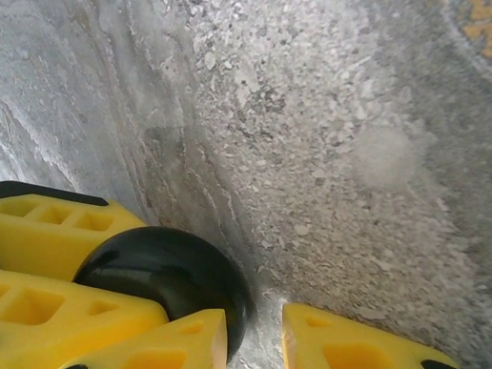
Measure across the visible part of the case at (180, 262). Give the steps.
Real size ~ 1.9 cm
Opposite edges: (160, 304), (194, 236)
Size in pixels = sqrt((194 - 160)**2 + (304 - 236)**2) = 76 px
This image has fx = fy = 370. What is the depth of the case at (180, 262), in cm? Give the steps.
Depth = focal length * real size / size in pixels = 370 * 1.9 / 76 = 9.2 cm
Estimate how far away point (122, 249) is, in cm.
9.5
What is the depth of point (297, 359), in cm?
7.0
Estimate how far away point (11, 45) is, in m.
0.185
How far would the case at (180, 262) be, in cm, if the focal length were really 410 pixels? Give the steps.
Depth = focal length * real size / size in pixels = 410 * 1.9 / 76 = 10.2 cm
